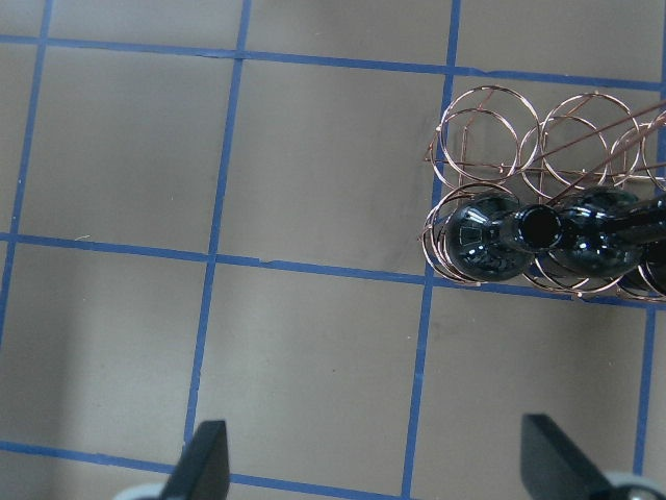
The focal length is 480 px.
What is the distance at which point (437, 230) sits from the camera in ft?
1.389

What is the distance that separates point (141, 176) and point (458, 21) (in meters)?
0.404

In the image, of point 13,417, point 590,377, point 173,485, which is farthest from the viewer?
point 13,417

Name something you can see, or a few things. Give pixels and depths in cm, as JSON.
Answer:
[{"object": "bottles", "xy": [489, 240], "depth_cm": 34.6}]

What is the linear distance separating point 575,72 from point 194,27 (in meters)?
0.438

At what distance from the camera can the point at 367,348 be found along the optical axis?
1.741ft

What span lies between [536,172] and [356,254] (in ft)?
0.711

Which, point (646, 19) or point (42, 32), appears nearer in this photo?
point (646, 19)

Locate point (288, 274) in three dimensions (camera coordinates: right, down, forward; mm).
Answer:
(-52, 27, 541)

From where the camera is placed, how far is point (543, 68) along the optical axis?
0.539 metres

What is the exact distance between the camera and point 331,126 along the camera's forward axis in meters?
0.548

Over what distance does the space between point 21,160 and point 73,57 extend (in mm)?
137

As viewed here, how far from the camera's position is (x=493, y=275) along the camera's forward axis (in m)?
0.371

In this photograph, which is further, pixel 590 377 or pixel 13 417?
pixel 13 417

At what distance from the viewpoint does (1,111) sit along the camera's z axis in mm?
576

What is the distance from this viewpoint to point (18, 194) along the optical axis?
568 mm

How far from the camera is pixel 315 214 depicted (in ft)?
1.783

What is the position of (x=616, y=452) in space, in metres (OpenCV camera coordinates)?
(0.297, 0.214, 0.507)
